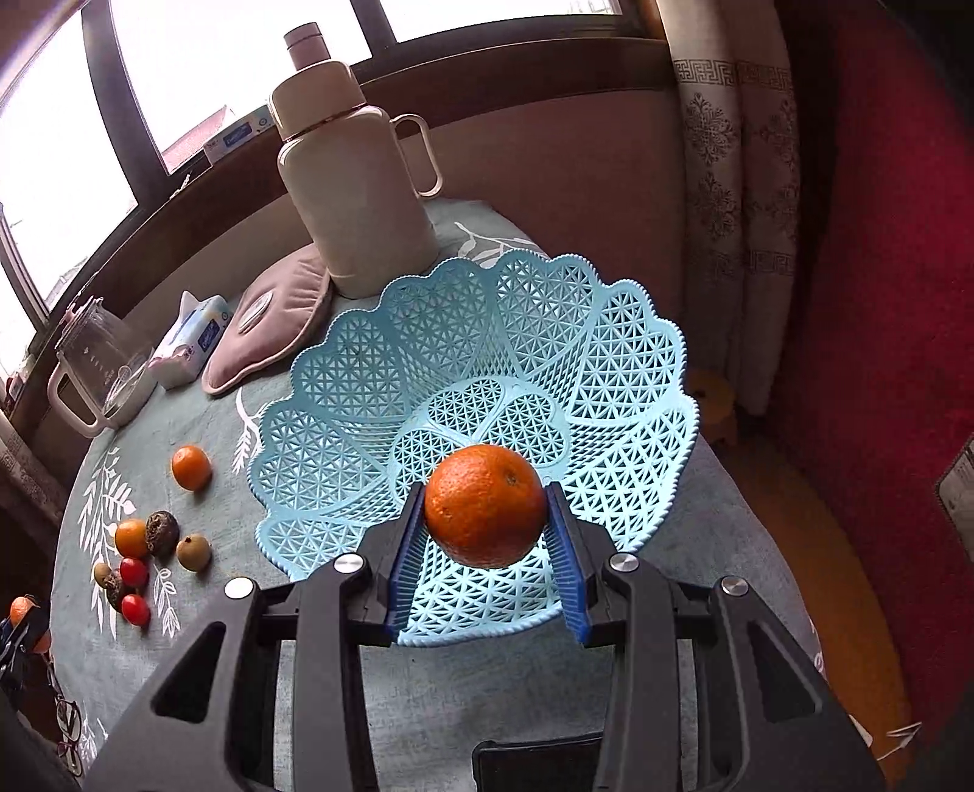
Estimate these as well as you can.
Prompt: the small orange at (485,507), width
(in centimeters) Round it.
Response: I'd estimate 4 cm.

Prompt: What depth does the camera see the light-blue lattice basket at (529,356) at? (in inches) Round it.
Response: The depth is 9 in.

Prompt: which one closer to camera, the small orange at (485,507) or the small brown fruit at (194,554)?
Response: Pretty sure it's the small orange.

